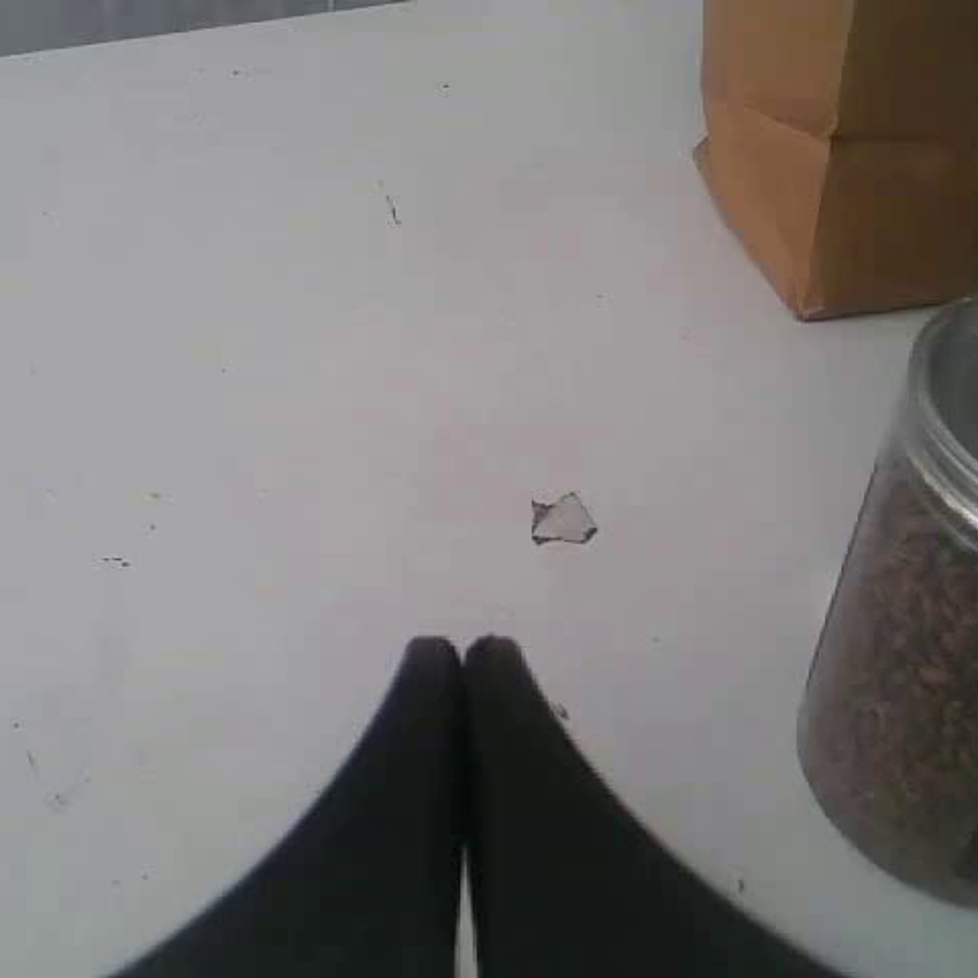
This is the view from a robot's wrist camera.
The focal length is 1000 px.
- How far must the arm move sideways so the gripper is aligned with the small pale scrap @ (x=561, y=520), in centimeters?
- 3.4 cm right.
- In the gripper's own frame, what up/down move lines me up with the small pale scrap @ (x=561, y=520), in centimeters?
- 6.0 cm down.
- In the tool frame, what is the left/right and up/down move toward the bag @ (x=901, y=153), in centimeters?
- 15.1 cm right and 4.4 cm up.
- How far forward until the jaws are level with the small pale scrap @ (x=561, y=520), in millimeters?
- 183 mm.
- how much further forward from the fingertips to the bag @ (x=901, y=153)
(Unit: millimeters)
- 252 mm.
